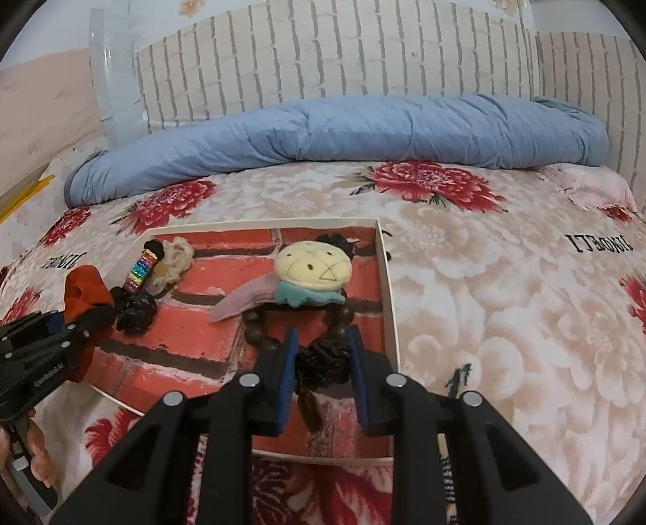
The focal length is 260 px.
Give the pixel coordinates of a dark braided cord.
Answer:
[321,367]

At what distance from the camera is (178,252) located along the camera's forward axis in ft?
0.875

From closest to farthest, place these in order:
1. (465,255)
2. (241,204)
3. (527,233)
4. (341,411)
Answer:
1. (341,411)
2. (465,255)
3. (527,233)
4. (241,204)

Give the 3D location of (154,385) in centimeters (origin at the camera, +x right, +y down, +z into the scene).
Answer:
(-14.1, 10.2, 16.1)

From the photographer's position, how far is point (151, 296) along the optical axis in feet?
0.703

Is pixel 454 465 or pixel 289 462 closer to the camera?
pixel 454 465

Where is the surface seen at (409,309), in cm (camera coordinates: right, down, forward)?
(7.6, 4.2, 21.5)

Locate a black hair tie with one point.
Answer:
(136, 310)

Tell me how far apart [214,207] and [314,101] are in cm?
44.0

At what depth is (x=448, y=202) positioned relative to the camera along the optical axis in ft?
1.180

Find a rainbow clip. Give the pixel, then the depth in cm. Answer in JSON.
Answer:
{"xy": [140, 269], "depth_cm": 22.5}

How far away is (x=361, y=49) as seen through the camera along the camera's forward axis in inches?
27.38

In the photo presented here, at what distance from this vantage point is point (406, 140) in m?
0.511

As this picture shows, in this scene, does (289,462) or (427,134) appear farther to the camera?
(427,134)

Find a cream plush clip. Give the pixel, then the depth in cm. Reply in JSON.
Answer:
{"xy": [314, 269], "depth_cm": 17.8}

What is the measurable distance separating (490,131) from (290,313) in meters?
0.627

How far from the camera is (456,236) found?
0.907 feet

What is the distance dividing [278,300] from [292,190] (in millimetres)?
313

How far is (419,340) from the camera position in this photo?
18.9 centimetres

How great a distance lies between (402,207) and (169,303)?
32.0 cm

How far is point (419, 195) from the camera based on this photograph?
1.265 ft
